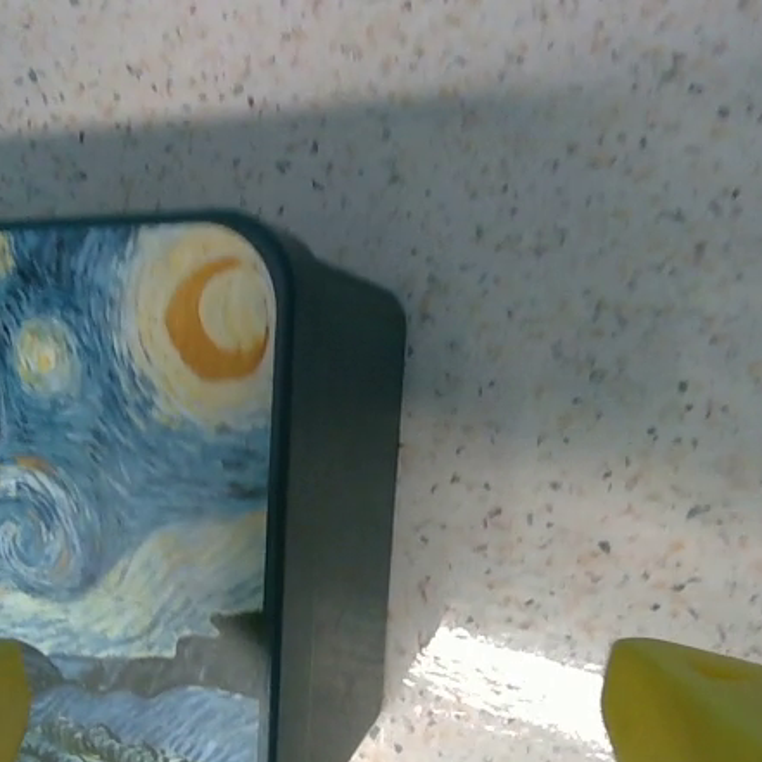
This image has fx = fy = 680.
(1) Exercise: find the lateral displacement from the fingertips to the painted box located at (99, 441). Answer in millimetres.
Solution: Left 38 mm.
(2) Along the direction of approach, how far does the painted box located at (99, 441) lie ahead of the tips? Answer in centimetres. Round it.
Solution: 4 cm.
